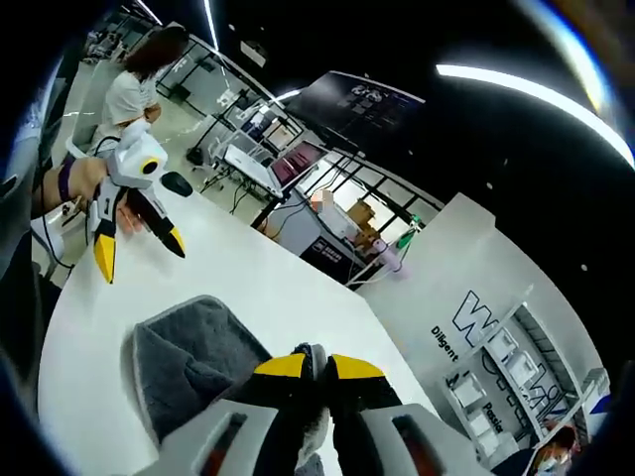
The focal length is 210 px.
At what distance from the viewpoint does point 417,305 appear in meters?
2.444

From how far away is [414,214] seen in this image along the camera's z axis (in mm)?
3551

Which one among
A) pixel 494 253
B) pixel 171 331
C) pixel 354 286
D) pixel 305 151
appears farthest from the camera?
pixel 354 286

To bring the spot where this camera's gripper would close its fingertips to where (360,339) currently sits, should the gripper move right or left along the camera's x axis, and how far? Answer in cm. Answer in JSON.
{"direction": "right", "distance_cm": 13.7}

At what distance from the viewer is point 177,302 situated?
0.248 m

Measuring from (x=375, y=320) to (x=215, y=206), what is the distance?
935 millimetres

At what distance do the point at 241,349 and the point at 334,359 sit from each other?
23.3 cm

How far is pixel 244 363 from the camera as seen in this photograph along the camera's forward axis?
26.0 centimetres

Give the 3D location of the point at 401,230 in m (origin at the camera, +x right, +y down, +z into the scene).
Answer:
(1.495, -0.434, 3.603)

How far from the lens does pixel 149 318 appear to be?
0.625 ft

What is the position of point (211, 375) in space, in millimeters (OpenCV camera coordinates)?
(-113, 127, 172)

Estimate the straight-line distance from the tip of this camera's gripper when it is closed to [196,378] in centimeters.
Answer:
15.8

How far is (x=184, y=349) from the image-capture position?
20.1 cm

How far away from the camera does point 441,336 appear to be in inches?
84.42

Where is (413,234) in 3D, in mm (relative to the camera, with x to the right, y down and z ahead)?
(1174, -248, 2430)

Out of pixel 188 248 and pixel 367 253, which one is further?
pixel 367 253

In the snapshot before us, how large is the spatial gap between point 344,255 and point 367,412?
253.9 cm

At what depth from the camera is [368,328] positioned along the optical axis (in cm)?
86.3

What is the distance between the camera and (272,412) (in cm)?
5.1

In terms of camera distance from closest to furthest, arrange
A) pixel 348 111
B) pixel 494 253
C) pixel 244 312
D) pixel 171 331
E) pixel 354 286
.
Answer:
pixel 171 331, pixel 244 312, pixel 348 111, pixel 494 253, pixel 354 286

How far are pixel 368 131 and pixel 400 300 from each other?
7.854ft

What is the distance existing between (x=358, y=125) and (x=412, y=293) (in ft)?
7.809

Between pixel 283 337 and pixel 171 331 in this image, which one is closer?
pixel 171 331

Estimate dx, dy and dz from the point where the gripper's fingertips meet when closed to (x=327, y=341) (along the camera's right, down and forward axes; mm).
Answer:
(11, 177, 394)

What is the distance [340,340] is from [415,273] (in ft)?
7.689

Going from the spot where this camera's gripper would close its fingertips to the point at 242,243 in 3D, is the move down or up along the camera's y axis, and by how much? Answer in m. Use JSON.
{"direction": "up", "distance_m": 0.085}

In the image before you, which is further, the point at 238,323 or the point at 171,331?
the point at 238,323
